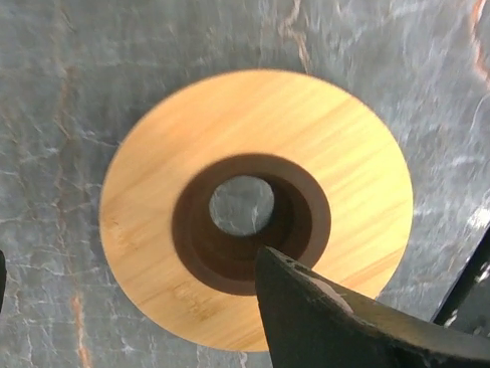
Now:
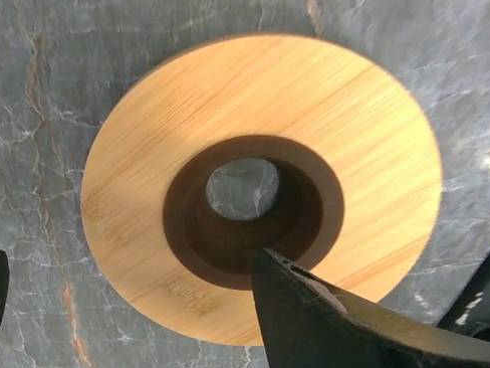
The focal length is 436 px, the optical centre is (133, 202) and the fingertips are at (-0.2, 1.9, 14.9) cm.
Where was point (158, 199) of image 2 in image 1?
[168, 208]
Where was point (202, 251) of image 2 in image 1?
[205, 258]
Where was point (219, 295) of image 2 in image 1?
[219, 299]
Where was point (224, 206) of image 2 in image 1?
[225, 222]
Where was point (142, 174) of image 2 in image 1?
[155, 185]
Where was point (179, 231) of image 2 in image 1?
[186, 238]
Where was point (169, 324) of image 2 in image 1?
[172, 328]
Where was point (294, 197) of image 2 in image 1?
[287, 212]
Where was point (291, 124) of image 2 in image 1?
[285, 144]
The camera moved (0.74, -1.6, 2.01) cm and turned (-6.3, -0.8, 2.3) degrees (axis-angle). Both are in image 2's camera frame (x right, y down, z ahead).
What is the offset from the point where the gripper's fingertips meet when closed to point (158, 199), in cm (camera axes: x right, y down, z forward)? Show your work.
Same point in image 1: (168, 208)
Lens distortion: small
Without the rotation = (168, 208) rotated by (6.3, 0.8, -2.3) degrees = (174, 158)
Shift in y = 158 − 199 = -41 px
Pixels from centre = 158 − 202 = -44 px
Depth = (focal length × move down − pixels from centre × move ahead) ÷ shift = (436 × (-1.6) − (-44) × 2.01) ÷ (-41) = (-697.6 − (-88.44)) ÷ (-41) = -609.16 ÷ (-41) = 14.9 cm
Right of the camera = (x − centre x) × depth ÷ focal length = (158 − 133) × 14.9 ÷ 436 = 0.9 cm
Down from the camera = (y − centre y) × depth ÷ focal length = (199 − 202) × 14.9 ÷ 436 = -0.1 cm
From the fingertips = (right, down, depth) − fingertips = (0.9, -0.1, 14.9) − (-0.2, 1.9, 14.9) = (1.1, -2.0, 0.0) cm
Between the fingers? no
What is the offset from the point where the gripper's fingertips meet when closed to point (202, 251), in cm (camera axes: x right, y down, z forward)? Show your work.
Same point in image 1: (205, 258)
Lens distortion: small
Without the rotation = (205, 258) rotated by (6.3, 0.8, -2.3) degrees = (212, 207)
Shift in y = 207 − 251 = -44 px
Pixels from centre = 207 − 202 = 5 px
Depth = (focal length × move down − pixels from centre × move ahead) ÷ shift = (436 × (-1.6) − 5 × 2.01) ÷ (-44) = (-697.6 − 10.05) ÷ (-44) = -707.65 ÷ (-44) = 16.1 cm
Right of the camera = (x − centre x) × depth ÷ focal length = (202 − 133) × 16.1 ÷ 436 = 2.5 cm
Down from the camera = (y − centre y) × depth ÷ focal length = (251 − 202) × 16.1 ÷ 436 = 1.8 cm
From the fingertips = (right, down, depth) − fingertips = (2.5, 1.8, 16.1) − (-0.2, 1.9, 14.9) = (2.7, -0.1, 1.2) cm
Between the fingers? maybe
